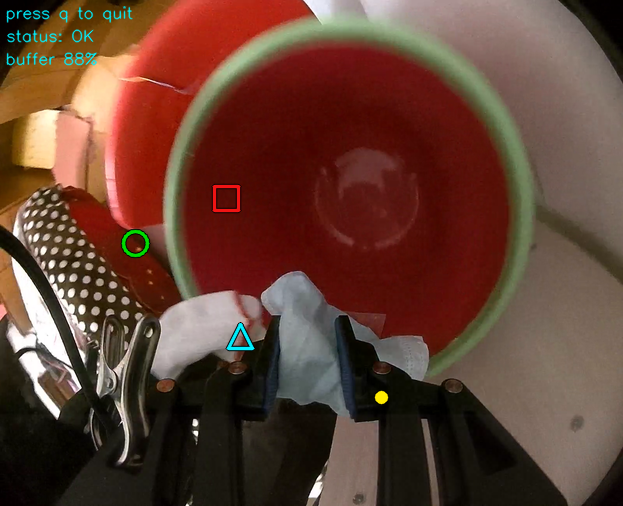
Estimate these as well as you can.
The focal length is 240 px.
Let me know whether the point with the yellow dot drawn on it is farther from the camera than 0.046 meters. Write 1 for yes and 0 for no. 1
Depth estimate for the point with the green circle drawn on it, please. 0.704 meters.
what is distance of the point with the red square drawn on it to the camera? 0.206 meters.
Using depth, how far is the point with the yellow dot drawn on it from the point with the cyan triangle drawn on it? 0.086 meters.
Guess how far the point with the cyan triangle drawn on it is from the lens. 0.127 meters.
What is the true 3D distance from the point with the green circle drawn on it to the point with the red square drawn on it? 0.757 meters.
